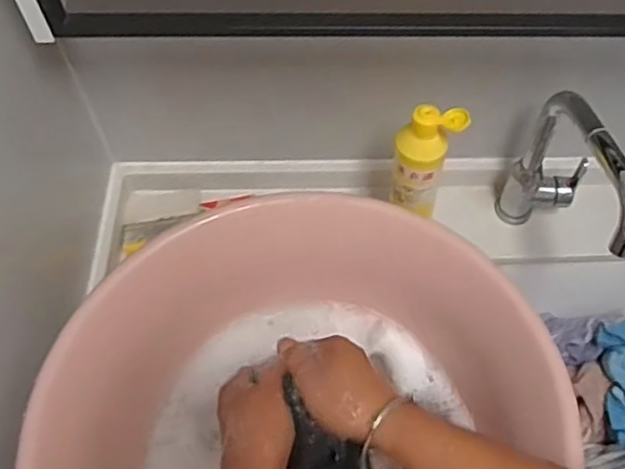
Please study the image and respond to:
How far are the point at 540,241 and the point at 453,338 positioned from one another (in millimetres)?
263

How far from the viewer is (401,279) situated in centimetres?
63.4

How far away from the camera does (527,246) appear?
0.818 m

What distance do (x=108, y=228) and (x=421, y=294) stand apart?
389 mm

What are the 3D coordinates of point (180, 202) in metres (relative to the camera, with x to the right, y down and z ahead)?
(-0.165, -0.041, 0.833)

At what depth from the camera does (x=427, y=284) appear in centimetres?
61.9

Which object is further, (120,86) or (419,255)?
(120,86)

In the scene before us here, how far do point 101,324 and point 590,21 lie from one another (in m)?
0.512

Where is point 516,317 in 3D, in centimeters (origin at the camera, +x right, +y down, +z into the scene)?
(18.2, 7.3, 54.9)

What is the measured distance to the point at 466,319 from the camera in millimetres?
603

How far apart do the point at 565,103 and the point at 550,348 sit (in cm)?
25.8

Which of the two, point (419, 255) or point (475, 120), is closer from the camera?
point (419, 255)

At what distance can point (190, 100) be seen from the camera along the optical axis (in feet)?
2.924

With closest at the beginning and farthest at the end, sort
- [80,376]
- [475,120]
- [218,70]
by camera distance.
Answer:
1. [80,376]
2. [475,120]
3. [218,70]

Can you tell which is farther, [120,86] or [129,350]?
[120,86]

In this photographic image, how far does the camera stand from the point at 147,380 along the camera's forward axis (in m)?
0.619

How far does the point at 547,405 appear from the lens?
0.503 metres

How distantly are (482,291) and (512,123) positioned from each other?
289 mm

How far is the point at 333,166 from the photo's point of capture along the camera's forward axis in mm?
820

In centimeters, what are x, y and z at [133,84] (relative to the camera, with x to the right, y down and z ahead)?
(-23.4, -20.0, 87.2)

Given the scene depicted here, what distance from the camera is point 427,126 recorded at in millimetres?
607

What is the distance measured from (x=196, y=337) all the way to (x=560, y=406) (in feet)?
1.179

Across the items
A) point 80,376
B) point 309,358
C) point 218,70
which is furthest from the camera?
point 218,70
